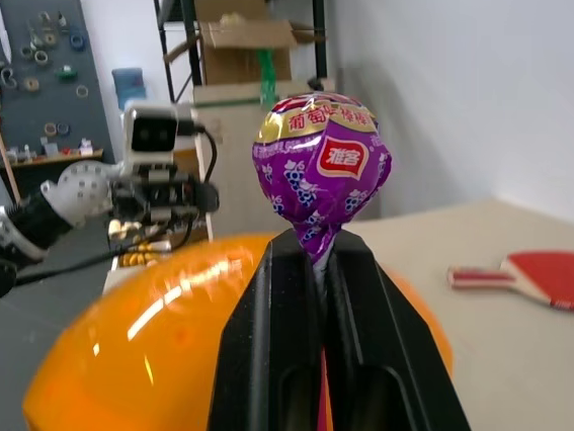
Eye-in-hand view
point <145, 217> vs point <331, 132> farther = point <145, 217>
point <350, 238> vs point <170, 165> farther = point <170, 165>
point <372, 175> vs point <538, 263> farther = point <538, 263>
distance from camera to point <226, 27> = 106.4cm
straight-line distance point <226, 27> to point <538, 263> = 92.9cm
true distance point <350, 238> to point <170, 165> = 32.6cm
